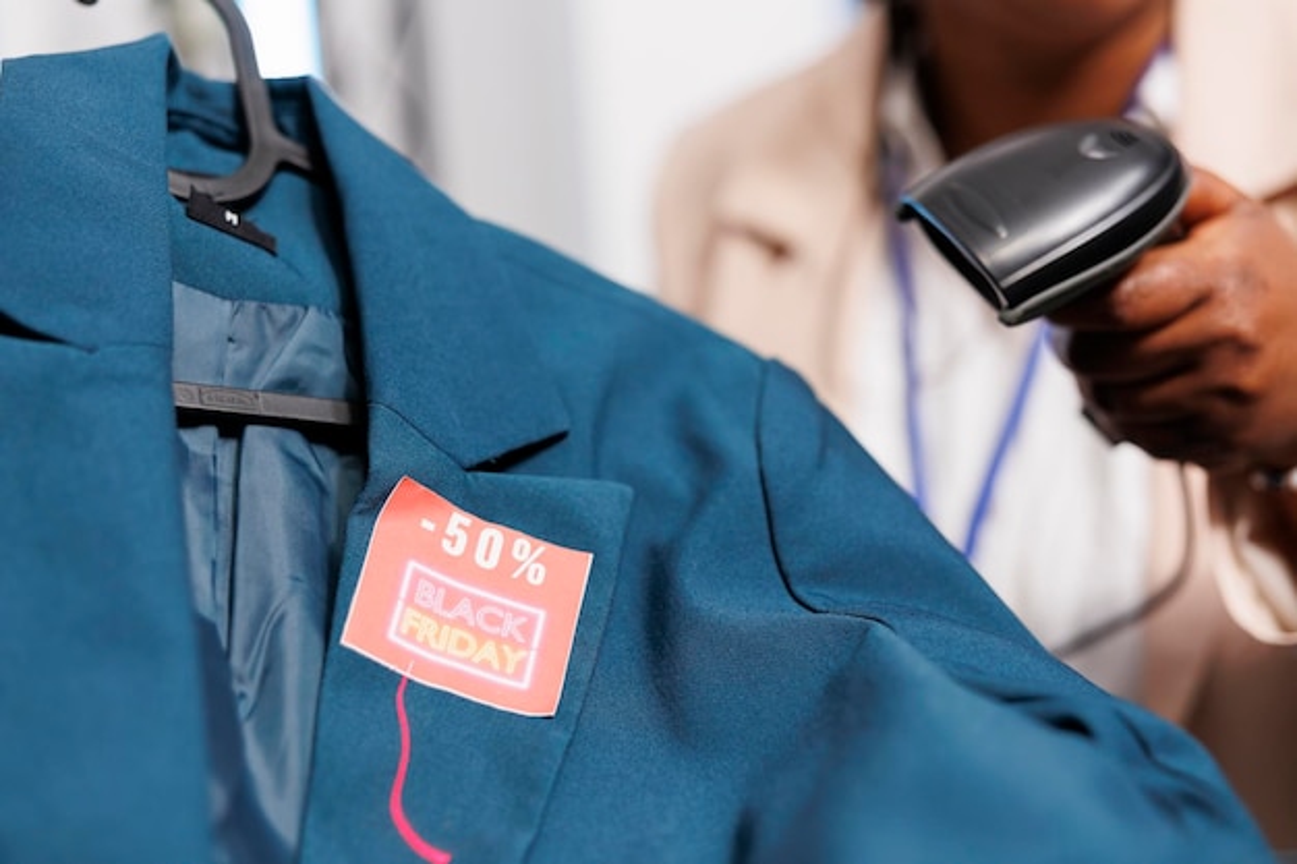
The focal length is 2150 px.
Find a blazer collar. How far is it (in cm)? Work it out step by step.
Location: (434, 305)
Opposite edges: (313, 81), (512, 450)
Size in the image = √((512 - 313)² + (450 - 81)²) = 419 px
Real size ≈ 15.6 cm
Distance from the camera = focal length × real size / size in the image = 2150 × 15.6 / 419 = 80.0 cm
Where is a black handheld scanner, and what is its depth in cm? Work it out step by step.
Location: (1051, 210)
Opposite edges: (933, 241), (1188, 175)
Size in the image = √((1188 - 933)² + (241 - 175)²) = 263 px
Real size ≈ 9.6 cm
Distance from the camera = focal length × real size / size in the image = 2150 × 9.6 / 263 = 78.5 cm
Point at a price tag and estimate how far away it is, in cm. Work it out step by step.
Location: (467, 603)
Opposite edges: (369, 550), (568, 657)
Size in the image = √((568 - 369)² + (657 - 550)²) = 226 px
Real size ≈ 7.8 cm
Distance from the camera = focal length × real size / size in the image = 2150 × 7.8 / 226 = 74.2 cm
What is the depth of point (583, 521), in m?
0.766
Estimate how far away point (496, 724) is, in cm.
72.6
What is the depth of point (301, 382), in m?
0.777
